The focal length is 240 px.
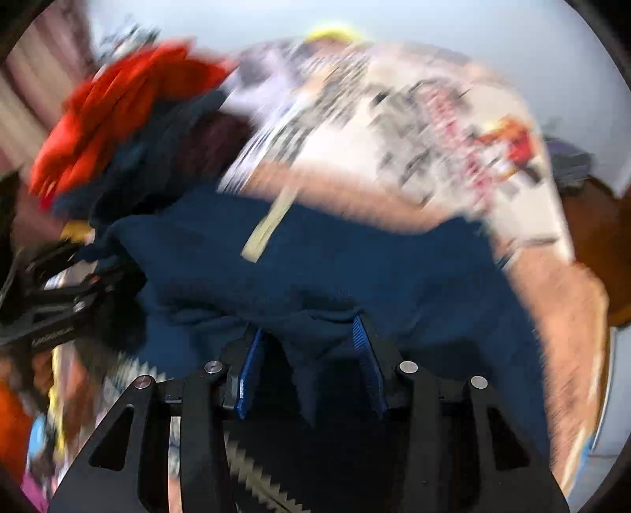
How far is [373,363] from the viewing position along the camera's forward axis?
0.078 metres

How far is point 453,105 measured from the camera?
298 mm

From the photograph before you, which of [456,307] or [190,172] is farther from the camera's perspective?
[190,172]

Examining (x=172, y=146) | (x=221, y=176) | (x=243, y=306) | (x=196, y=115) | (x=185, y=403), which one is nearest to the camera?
(x=185, y=403)

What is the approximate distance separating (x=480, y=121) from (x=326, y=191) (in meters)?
0.334

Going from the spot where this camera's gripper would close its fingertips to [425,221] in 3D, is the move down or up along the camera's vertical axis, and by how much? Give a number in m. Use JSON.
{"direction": "up", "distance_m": 0.074}

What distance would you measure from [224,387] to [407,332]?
9.3cm

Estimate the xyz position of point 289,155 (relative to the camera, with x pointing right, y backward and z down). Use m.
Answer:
(-0.019, -0.238, -0.111)

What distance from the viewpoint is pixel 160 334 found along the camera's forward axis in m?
0.132

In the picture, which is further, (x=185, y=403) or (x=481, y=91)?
(x=481, y=91)

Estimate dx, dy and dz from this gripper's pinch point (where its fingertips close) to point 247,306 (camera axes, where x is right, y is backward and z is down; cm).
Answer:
(-3.0, 1.5, -1.5)

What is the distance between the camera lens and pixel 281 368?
4.50 inches

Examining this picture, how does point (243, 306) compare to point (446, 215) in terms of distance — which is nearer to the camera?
point (243, 306)

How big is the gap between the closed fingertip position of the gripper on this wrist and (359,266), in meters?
0.047

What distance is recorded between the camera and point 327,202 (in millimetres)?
215

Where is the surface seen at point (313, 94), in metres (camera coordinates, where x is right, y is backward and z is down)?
(0.010, -0.353, -0.290)

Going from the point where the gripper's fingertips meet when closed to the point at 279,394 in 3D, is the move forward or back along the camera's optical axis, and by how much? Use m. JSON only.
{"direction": "back", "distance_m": 0.020}

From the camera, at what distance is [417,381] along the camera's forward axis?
6.4 cm

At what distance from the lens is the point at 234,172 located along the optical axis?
258 millimetres

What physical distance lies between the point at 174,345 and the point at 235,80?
505 mm

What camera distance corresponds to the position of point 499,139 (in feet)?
0.890

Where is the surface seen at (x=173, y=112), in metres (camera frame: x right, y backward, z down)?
(-0.145, -0.198, -0.161)

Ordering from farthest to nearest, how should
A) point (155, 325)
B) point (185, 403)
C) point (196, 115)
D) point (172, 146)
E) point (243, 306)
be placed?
1. point (196, 115)
2. point (172, 146)
3. point (155, 325)
4. point (243, 306)
5. point (185, 403)

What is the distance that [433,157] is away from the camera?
0.266 meters

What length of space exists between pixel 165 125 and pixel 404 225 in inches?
10.09

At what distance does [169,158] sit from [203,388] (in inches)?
8.68

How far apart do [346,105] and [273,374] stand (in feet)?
1.264
